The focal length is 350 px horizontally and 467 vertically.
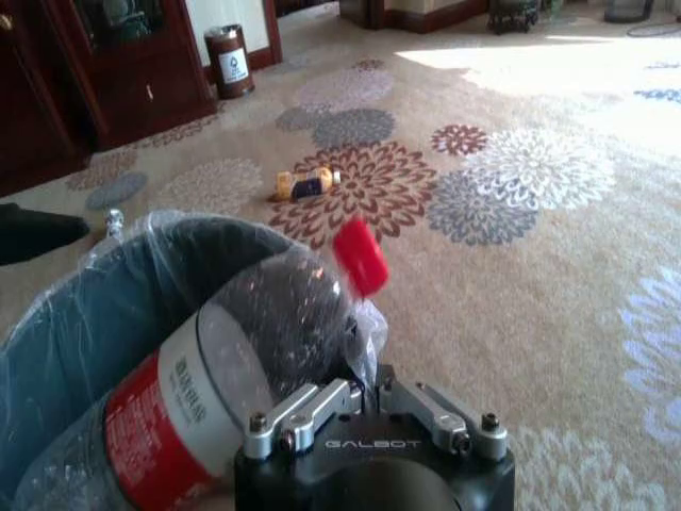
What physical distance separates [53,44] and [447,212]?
184.4 cm

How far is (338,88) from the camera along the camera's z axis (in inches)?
73.65

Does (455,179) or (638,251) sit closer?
(638,251)

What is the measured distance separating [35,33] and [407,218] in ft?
5.84

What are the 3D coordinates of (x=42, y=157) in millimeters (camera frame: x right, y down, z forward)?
(-1434, -374, 1619)

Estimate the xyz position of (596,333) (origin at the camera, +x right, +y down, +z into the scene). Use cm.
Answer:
(49.5, 10.5, 68.5)

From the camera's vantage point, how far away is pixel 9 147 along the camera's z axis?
1.56 m

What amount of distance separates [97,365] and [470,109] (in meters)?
1.52

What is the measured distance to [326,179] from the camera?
1149 mm

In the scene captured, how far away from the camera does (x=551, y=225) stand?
914mm

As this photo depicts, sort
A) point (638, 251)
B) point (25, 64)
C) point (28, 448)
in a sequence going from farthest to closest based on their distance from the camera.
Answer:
point (25, 64), point (638, 251), point (28, 448)

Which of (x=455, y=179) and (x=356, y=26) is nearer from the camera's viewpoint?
(x=455, y=179)

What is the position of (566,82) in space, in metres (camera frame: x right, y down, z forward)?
(0.963, -0.591, 1.511)

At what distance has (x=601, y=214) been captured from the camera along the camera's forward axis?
91.5cm

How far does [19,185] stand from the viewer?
5.171ft

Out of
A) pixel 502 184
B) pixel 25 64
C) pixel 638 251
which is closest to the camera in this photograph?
pixel 638 251

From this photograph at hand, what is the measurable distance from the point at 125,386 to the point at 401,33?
2.67 m

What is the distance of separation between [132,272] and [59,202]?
1607 millimetres

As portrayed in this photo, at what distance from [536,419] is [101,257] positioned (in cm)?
64.5

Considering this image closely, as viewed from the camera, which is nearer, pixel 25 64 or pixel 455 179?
pixel 455 179

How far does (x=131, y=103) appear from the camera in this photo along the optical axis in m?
1.76

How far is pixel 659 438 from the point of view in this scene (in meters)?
0.55

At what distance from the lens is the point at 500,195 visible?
3.383 ft
